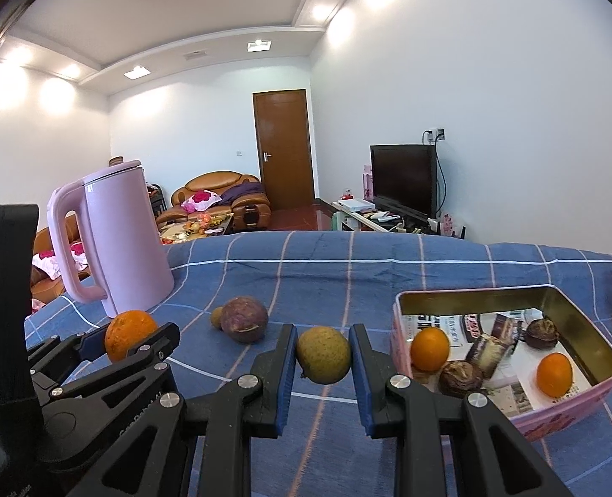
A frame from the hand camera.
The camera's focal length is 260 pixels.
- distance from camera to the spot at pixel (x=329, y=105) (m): 3.210
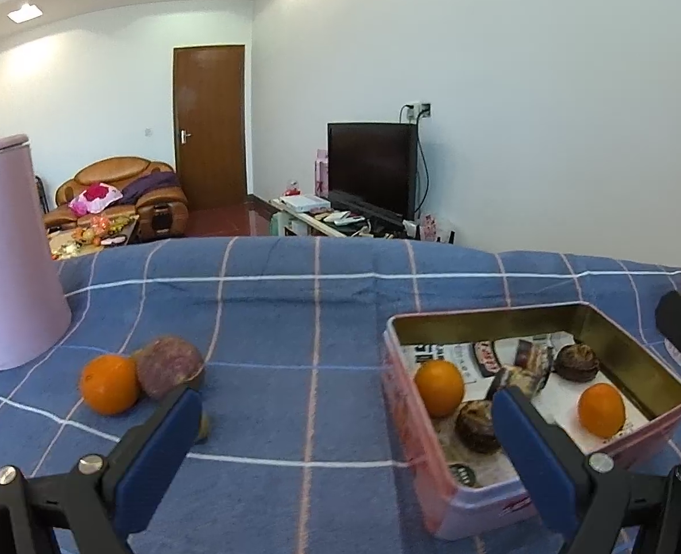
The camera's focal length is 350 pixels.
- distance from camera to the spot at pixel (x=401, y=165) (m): 1.550
